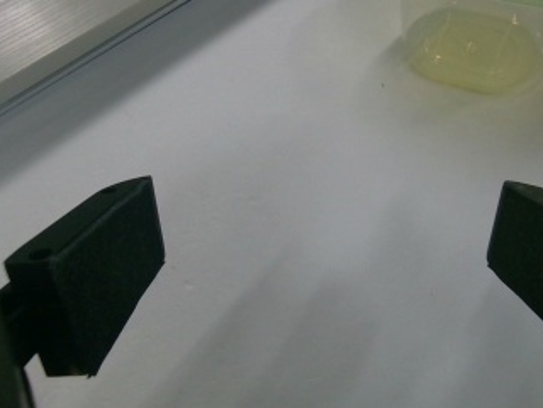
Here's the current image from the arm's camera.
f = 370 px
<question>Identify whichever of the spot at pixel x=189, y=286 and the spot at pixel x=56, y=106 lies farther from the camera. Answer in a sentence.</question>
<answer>Between the spot at pixel x=189, y=286 and the spot at pixel x=56, y=106, the one lying at greater depth is the spot at pixel x=56, y=106.</answer>
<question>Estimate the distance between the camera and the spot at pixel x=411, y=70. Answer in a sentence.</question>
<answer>The distance from the camera to the spot at pixel x=411, y=70 is 18.7 cm.</answer>
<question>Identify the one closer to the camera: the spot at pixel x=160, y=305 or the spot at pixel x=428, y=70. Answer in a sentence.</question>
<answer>The nearer to the camera, of the spot at pixel x=160, y=305 and the spot at pixel x=428, y=70, is the spot at pixel x=160, y=305.</answer>
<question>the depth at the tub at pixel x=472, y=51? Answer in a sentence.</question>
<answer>The tub at pixel x=472, y=51 lies at roughly 18.9 cm from the camera.</answer>
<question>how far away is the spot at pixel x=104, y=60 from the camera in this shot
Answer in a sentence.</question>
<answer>From the lens, the spot at pixel x=104, y=60 is about 21.5 cm away.</answer>
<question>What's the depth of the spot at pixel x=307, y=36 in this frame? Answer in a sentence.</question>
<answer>The distance between the lens and the spot at pixel x=307, y=36 is 20.9 cm.</answer>
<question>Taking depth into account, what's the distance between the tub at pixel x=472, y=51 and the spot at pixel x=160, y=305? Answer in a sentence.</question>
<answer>The 3D distance between the tub at pixel x=472, y=51 and the spot at pixel x=160, y=305 comes to 19.7 cm.</answer>
